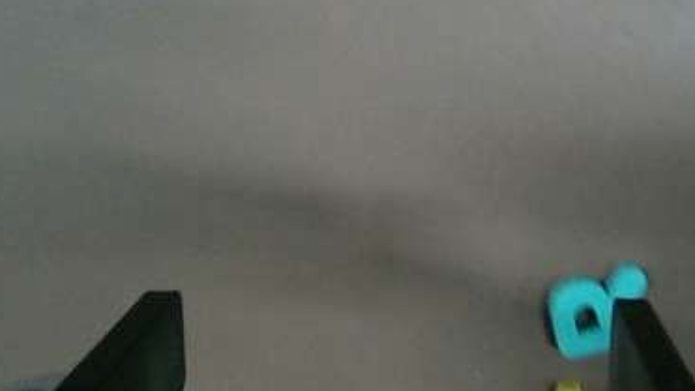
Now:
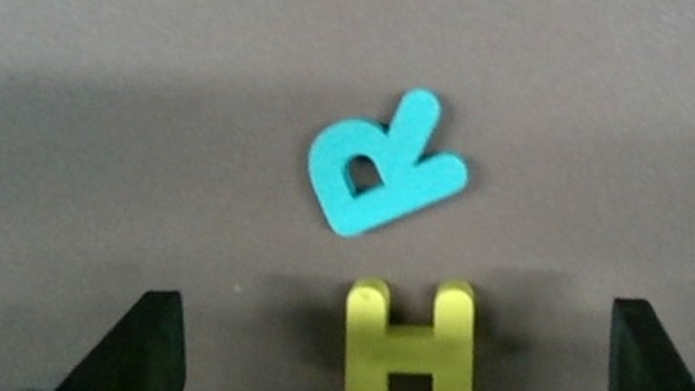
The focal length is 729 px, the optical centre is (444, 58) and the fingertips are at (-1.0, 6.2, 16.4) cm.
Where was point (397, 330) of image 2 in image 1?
out of view
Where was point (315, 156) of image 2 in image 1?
[559, 302]
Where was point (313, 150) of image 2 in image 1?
[558, 298]
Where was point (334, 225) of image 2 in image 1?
[563, 351]
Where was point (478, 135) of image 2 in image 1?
[665, 296]
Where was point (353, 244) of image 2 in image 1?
[573, 365]
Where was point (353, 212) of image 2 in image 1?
[577, 343]
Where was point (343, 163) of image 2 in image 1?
[574, 309]
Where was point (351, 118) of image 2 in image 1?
[579, 274]
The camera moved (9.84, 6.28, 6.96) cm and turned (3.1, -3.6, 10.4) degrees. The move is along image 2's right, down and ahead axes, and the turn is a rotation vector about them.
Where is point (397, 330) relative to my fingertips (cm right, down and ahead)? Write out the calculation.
In image 1: out of view, so can't triangulate
Depth ≈ 17.0 cm
Right of the camera = (x - centre x) · depth / focal length = (397 - 444) · 17.0 / 729 = -1.1 cm
Down from the camera = (y - centre y) · depth / focal length = (330 - 58) · 17.0 / 729 = 6.3 cm
From the fingertips = (right, down, depth) - fingertips = (-1.1, 6.3, 17.0) - (-1.0, 6.2, 16.4) = (-0.1, 0.1, 0.6) cm
Between the fingers? maybe
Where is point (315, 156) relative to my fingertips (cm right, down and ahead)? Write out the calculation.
In image 1: (559, 302)
Lens distortion: small
Corrected for the turn = (559, 302) rotated by (-3.1, 3.6, -10.4) degrees = (656, 320)
Shift in x = 656 - 315 = 341 px
Pixels from centre = 656 - 444 = 212 px
Depth = (focal length · move right - pixels from centre · move ahead) / shift = (729 · 9.84 - 212 · 6.96) / 341 = (7173.36 - 1475.52) / 341 = 5697.84 / 341 = 16.7 cm
Right of the camera = (x - centre x) · depth / focal length = (315 - 444) · 16.7 / 729 = -3.0 cm
Down from the camera = (y - centre y) · depth / focal length = (156 - 58) · 16.7 / 729 = 2.2 cm
From the fingertips = (right, down, depth) - fingertips = (-3.0, 2.2, 16.7) - (-1.0, 6.2, 16.4) = (-2.0, -4.0, 0.3) cm
Between the fingers? no
